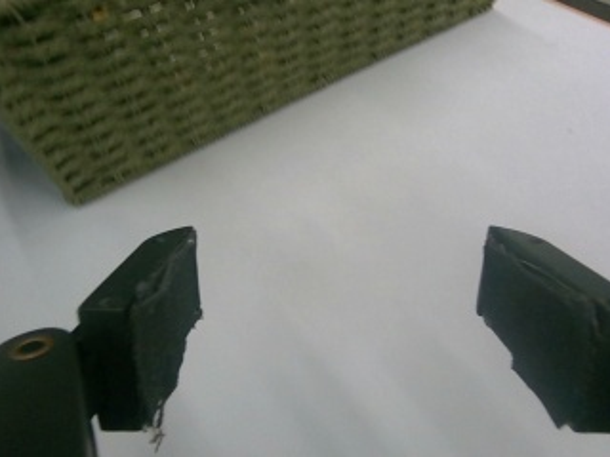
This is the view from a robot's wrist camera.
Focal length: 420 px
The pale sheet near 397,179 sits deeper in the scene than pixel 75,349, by 0.195 m.
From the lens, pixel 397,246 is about 0.231 m away.
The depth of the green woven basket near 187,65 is 0.234 m.
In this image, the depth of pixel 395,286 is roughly 0.217 m.
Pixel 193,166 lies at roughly 0.274 m from the camera.
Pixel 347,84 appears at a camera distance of 0.312 m.
